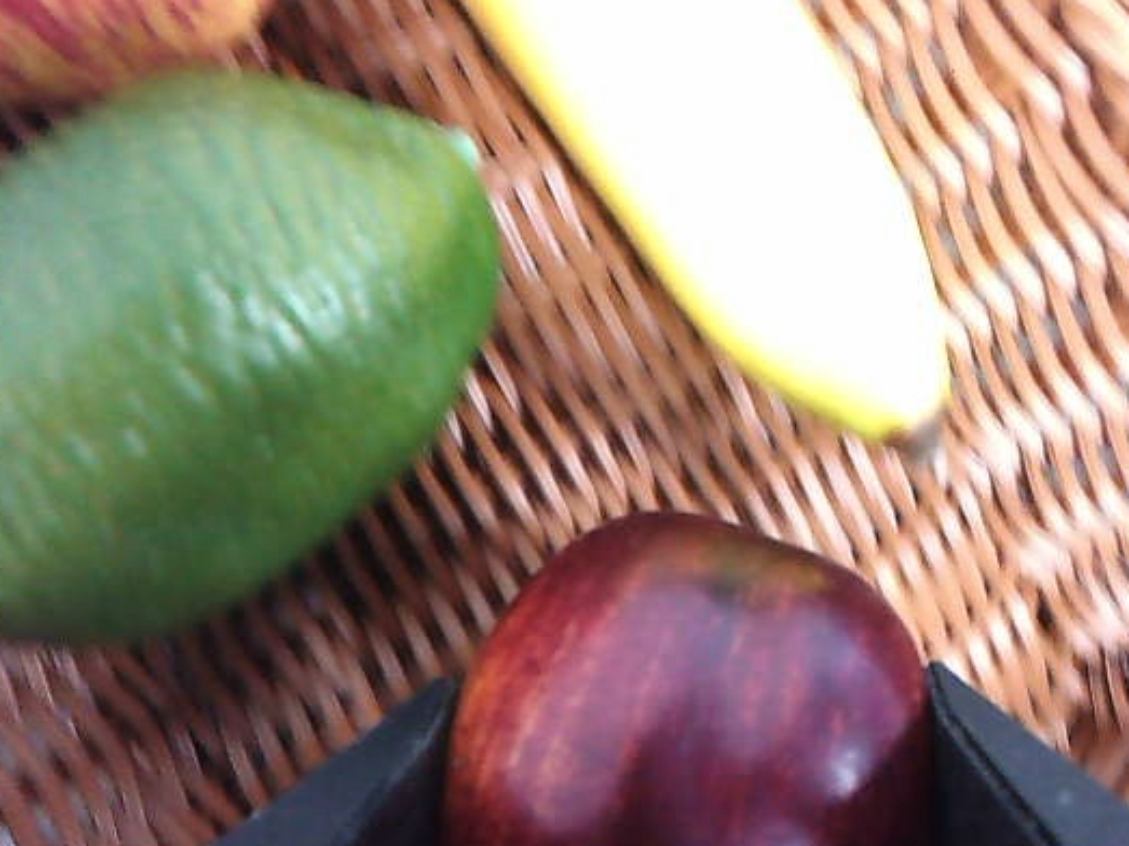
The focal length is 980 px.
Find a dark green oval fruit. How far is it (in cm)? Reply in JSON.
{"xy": [199, 359], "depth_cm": 10.8}
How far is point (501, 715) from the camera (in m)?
0.095
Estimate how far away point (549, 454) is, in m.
0.167
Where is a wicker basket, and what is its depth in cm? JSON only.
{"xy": [1106, 376], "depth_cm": 14.8}
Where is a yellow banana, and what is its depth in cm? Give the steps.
Position in the image: (717, 162)
Edges: (624, 231), (850, 72)
Size in the image = √((850 - 624)² + (231 - 72)²) = 276 px
Actual size ≈ 3.9 cm
Distance = focal length · actual size / size in the image = 980 · 3.9 / 276 = 13.8 cm
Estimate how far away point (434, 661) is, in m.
0.160
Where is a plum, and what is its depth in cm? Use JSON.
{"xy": [687, 756], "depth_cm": 8.9}
